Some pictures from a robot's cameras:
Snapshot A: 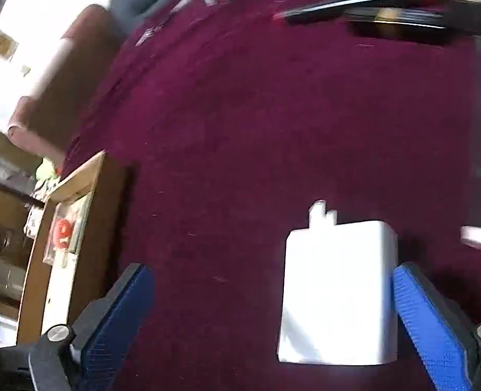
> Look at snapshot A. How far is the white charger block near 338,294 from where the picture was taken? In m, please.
approximately 0.114 metres
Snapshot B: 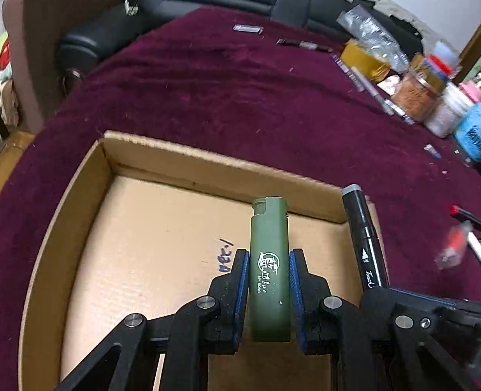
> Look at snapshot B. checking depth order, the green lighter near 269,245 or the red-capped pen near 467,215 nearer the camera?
the green lighter
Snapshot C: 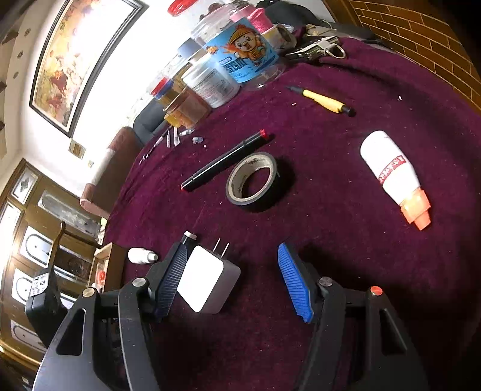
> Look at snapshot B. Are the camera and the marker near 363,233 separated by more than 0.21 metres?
no
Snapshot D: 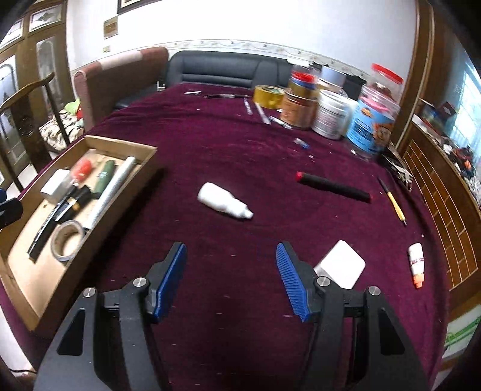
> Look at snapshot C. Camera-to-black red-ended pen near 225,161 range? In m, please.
approximately 0.235 metres
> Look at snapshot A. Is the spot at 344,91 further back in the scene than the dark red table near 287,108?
no
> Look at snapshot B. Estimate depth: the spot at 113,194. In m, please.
approximately 0.162 metres
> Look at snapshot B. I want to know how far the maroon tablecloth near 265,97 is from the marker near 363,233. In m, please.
approximately 0.207 metres
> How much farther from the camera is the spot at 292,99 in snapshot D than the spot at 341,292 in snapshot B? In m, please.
0.216 metres
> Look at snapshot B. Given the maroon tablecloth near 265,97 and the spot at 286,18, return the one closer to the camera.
the maroon tablecloth near 265,97
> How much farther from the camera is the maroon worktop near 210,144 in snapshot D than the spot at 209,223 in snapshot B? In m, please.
0.167 metres
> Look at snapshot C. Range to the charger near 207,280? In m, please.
approximately 0.140 metres
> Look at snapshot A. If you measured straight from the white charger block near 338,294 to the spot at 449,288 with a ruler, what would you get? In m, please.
approximately 0.050 metres
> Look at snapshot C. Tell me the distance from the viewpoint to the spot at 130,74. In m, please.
approximately 1.289 metres
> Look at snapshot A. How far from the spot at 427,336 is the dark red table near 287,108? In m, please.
approximately 0.181 metres
